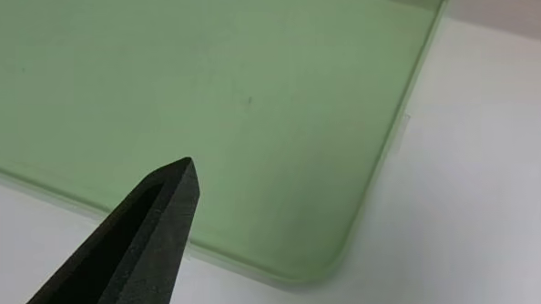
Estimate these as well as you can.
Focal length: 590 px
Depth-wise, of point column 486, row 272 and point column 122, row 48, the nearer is point column 486, row 272.
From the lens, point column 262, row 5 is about 46.7 centimetres away.
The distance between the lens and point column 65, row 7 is 50.8 centimetres.
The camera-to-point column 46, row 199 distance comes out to 43.4 centimetres.
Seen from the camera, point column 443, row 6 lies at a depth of 42.5 centimetres.
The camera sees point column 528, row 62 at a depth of 39.8 centimetres.
